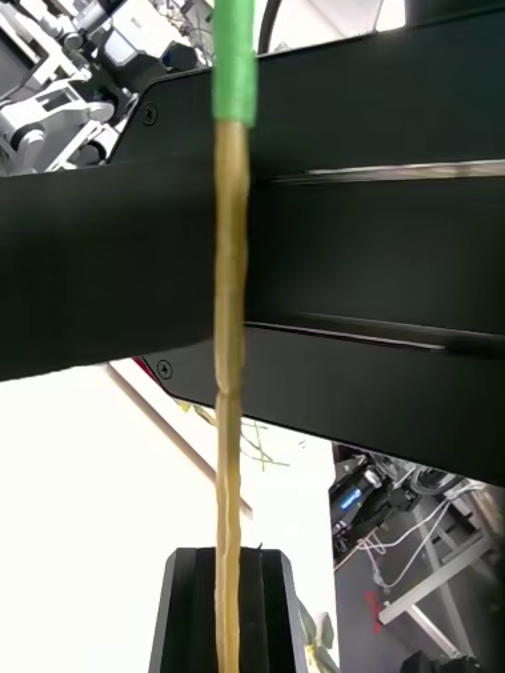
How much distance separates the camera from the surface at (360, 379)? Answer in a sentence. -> The surface at (360, 379) is at a depth of 8 cm.
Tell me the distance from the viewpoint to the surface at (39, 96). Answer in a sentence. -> The z-distance from the camera to the surface at (39, 96) is 186 cm.
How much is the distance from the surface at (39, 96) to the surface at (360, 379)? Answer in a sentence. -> The actual distance between the surface at (39, 96) and the surface at (360, 379) is close to 216 cm.
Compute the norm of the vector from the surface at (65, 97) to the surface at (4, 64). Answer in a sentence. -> Taking depth into account, the surface at (65, 97) and the surface at (4, 64) are 357 cm apart.
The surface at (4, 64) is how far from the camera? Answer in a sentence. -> The range from the camera to the surface at (4, 64) is 464 cm.
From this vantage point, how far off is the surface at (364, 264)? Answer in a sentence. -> From the look of it, the surface at (364, 264) is 8 cm from the camera.
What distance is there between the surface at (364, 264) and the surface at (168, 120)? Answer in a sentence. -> The surface at (168, 120) lies at a distance from the surface at (364, 264) of about 5 cm.
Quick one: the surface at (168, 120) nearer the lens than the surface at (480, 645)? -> Yes.
